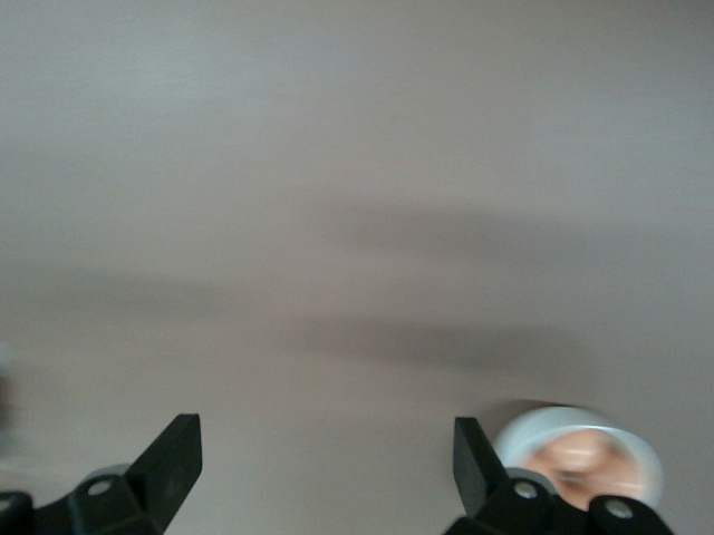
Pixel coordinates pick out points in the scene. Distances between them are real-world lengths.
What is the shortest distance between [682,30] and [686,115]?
5.7cm

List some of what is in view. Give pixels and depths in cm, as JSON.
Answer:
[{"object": "white bowl", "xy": [627, 446], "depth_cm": 34.5}]

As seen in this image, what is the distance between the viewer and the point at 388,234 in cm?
32.9

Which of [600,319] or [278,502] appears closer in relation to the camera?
[600,319]

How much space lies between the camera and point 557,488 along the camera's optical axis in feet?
1.15

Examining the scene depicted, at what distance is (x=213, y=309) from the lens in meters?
0.34

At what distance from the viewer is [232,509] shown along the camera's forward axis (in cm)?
39.2

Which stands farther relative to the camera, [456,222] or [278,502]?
[278,502]

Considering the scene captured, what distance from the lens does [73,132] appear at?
0.30m

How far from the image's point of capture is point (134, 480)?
0.370ft

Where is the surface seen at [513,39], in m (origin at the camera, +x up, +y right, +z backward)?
(0.158, 0.106, -0.294)

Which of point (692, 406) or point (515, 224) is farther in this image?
point (692, 406)

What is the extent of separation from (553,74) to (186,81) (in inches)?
10.08

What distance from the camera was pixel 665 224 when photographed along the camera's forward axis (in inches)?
13.10

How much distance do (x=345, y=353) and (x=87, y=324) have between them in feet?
0.68

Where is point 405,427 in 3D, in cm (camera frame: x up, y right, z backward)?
(-13.8, 4.0, -37.4)

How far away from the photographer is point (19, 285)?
0.33 metres

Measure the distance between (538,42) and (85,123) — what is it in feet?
1.05
